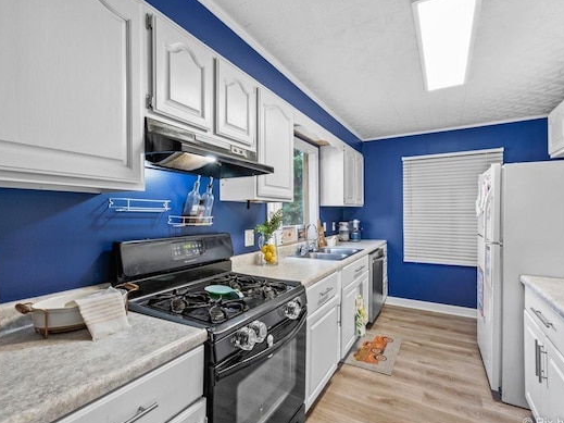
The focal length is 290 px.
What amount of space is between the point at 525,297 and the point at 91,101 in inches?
99.4

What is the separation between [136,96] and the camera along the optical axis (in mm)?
1061

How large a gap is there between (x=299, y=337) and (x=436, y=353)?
6.04 feet

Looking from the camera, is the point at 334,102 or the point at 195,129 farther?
the point at 334,102

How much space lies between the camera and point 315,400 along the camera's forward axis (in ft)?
6.51

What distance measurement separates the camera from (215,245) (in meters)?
1.76

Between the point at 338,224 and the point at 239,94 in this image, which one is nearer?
the point at 239,94

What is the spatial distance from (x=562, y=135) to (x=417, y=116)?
1318 mm

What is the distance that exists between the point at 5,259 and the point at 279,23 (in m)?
1.83

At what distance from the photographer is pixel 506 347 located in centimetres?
196

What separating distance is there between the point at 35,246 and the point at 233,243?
112 centimetres

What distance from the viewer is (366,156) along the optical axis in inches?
174

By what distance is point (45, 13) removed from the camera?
825 millimetres

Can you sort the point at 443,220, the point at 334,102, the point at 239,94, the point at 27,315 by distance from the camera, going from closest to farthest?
1. the point at 27,315
2. the point at 239,94
3. the point at 334,102
4. the point at 443,220

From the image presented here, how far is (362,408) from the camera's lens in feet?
6.27

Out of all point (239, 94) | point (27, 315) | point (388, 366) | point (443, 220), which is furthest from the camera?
point (443, 220)

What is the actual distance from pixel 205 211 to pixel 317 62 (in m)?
1.48

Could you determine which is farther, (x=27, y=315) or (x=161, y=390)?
(x=27, y=315)

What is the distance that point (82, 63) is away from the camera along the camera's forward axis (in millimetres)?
909

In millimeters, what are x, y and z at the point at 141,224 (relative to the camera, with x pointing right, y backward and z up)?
(-700, -1443, -63)

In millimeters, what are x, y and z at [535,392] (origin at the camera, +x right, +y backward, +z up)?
(1468, -1680, -1044)

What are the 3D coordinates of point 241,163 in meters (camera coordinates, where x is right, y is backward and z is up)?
(-0.20, -1.40, 0.23)

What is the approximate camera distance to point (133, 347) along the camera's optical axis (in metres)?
0.83
